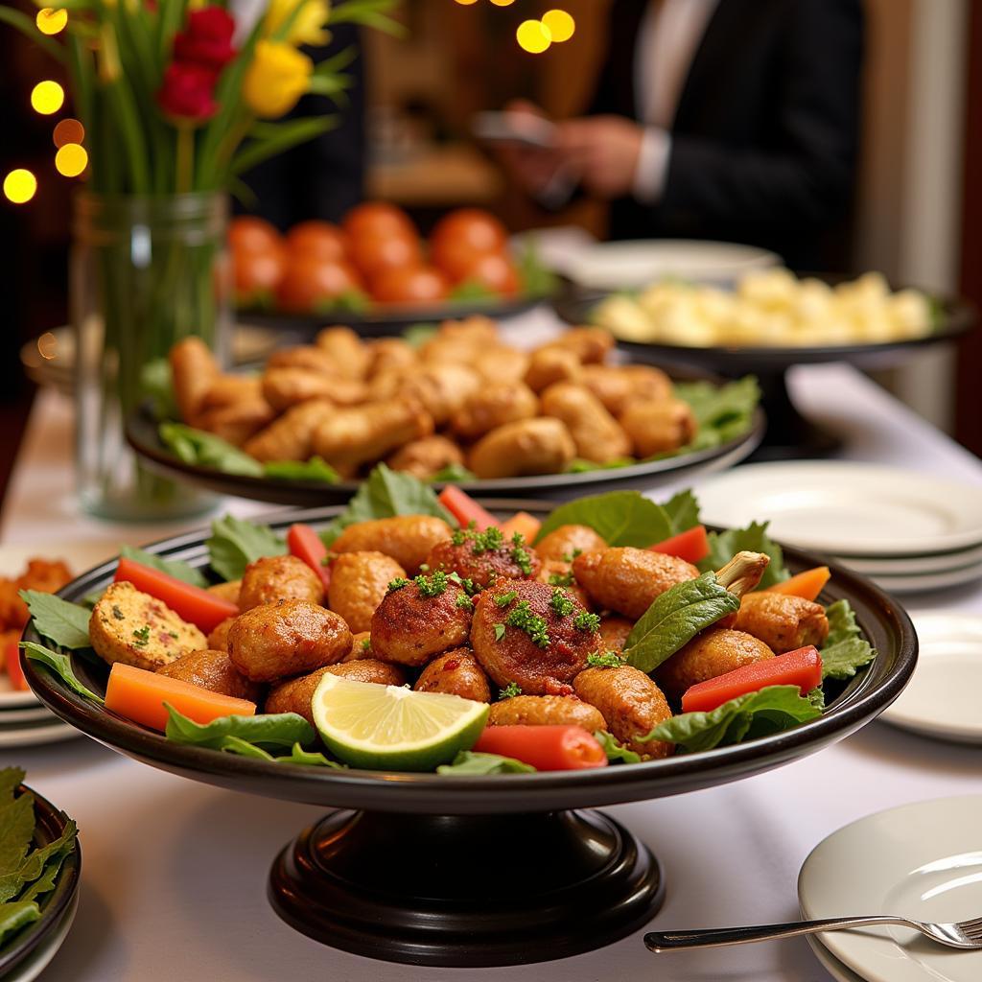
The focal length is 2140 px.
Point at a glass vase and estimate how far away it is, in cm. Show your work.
Pixel: (137, 331)
Edges: (117, 517), (155, 198)
Span in the image = √((155 − 117)² + (517 − 198)²) = 321 px
Physical span ≈ 21.7 cm
Distance from the camera = focal length × physical span / span in the image = 2140 × 21.7 / 321 = 144.7 cm
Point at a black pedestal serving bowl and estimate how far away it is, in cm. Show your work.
Pixel: (479, 824)
Edges: (58, 713), (898, 693)
Span in the image = √((898 − 58)² + (713 − 693)²) = 840 px
Physical span ≈ 34.3 cm
Distance from the camera = focal length × physical span / span in the image = 2140 × 34.3 / 840 = 87.4 cm
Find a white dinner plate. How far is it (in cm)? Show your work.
Pixel: (663, 262)
Edges: (565, 267), (779, 256)
Span in the image = √((779 − 565)² + (267 − 256)²) = 214 px
Physical span ≈ 24.0 cm
Distance from the camera = focal length × physical span / span in the image = 2140 × 24.0 / 214 = 240.0 cm
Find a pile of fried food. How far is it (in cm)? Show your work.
Pixel: (460, 627)
Edges: (89, 627), (826, 627)
Span in the image = 826 − 89 = 737 px
Physical span ≈ 30.9 cm
Distance from the camera = focal length × physical span / span in the image = 2140 × 30.9 / 737 = 89.7 cm
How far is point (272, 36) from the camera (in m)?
1.430
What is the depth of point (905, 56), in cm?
321.9
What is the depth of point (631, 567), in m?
0.923
